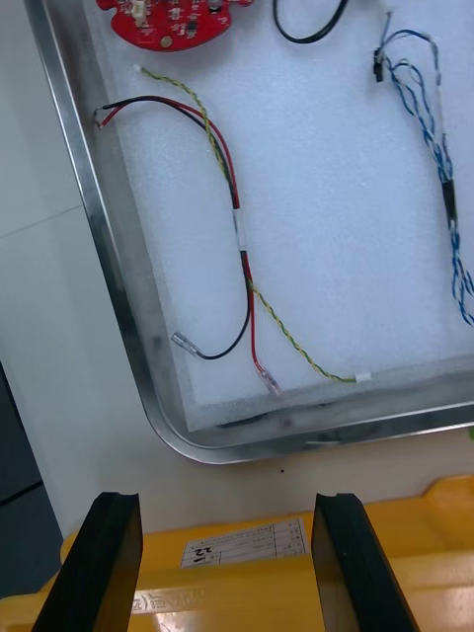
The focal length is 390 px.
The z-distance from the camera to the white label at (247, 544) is 21.8 cm.
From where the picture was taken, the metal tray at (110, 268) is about 20.9 cm away.
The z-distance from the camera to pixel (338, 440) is 19.7 cm.
